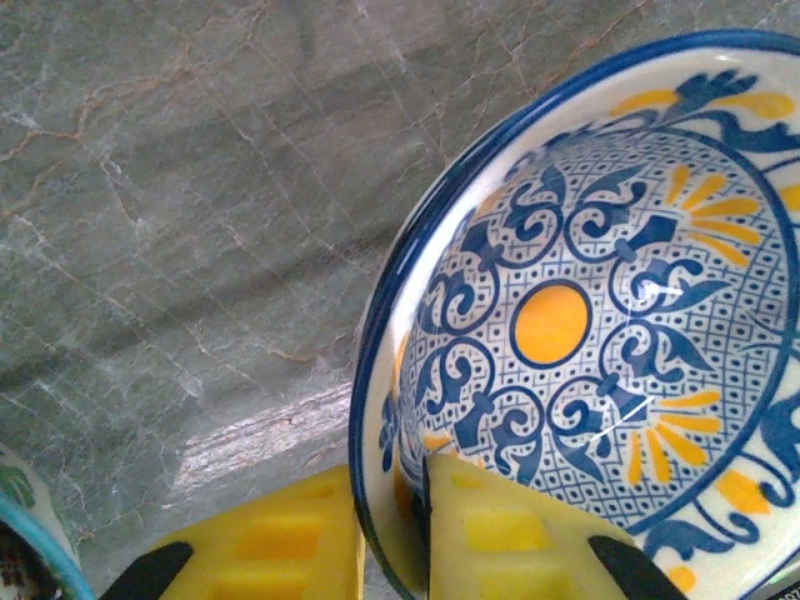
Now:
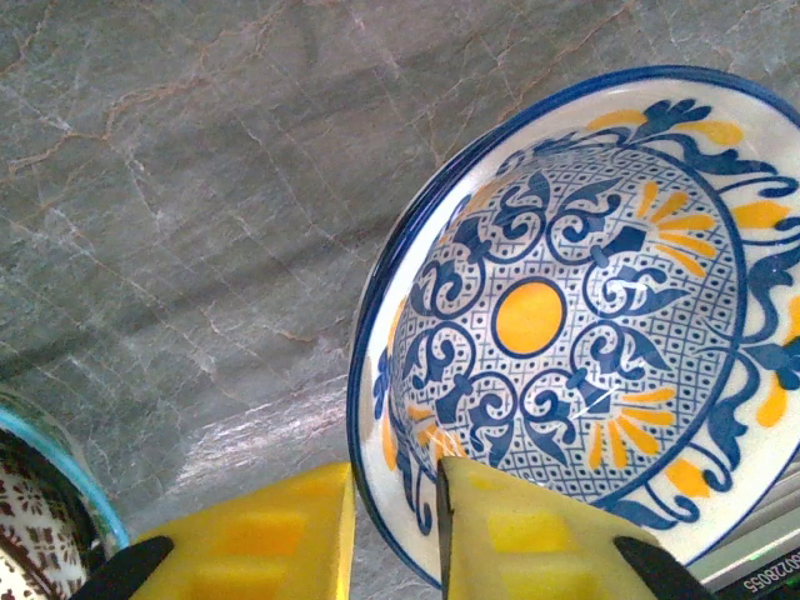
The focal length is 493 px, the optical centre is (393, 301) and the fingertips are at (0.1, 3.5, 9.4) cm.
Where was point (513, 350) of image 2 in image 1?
[535, 361]
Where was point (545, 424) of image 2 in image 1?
[576, 437]
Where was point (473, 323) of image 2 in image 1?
[489, 335]
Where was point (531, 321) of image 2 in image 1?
[554, 328]
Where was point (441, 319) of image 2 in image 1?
[454, 335]
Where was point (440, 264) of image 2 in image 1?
[448, 276]
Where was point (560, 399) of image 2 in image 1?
[591, 408]
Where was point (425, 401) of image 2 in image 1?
[443, 427]
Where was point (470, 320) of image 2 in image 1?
[486, 333]
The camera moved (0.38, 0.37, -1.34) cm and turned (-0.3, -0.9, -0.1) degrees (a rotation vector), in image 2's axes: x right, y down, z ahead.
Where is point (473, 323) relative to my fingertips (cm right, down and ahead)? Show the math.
In image 1: (489, 335)
Lens distortion: small
Without the rotation = (489, 335) rotated by (0.3, 0.9, 0.1) degrees = (497, 333)
Disparity in x = 497 - 473 = 24 px
Pixels from centre = 497 - 393 = 104 px
Depth = (focal length * move right - pixels from centre * move ahead) / disparity = (493 * 0.38 - 104 * (-1.34)) / 24 = (187.34 - (-139.36)) / 24 = 326.7 / 24 = 13.6 cm
Right of the camera = (x - centre x) * depth / focal length = (473 - 393) * 13.6 / 493 = 2.2 cm
Down from the camera = (y - centre y) * depth / focal length = (323 - 301) * 13.6 / 493 = 0.6 cm
Offset = (right, down, depth) - fingertips = (2.2, 0.6, 13.6) - (0.1, 3.5, 9.4) = (2.1, -2.9, 4.2) cm
Between the fingers? no
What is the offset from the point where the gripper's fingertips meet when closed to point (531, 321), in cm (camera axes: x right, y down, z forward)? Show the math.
In image 1: (554, 328)
Lens distortion: small
Without the rotation = (554, 328) rotated by (0.3, 0.9, 0.1) degrees = (563, 326)
Disparity in x = 563 - 531 = 32 px
Pixels from centre = 563 - 393 = 170 px
Depth = (focal length * move right - pixels from centre * move ahead) / disparity = (493 * 0.38 - 170 * (-1.34)) / 32 = (187.34 - (-227.8)) / 32 = 415.14 / 32 = 13.0 cm
Right of the camera = (x - centre x) * depth / focal length = (531 - 393) * 13.0 / 493 = 3.6 cm
Down from the camera = (y - centre y) * depth / focal length = (321 - 301) * 13.0 / 493 = 0.5 cm
Offset = (right, down, depth) - fingertips = (3.6, 0.5, 13.0) - (0.1, 3.5, 9.4) = (3.5, -3.0, 3.6) cm
Between the fingers? no
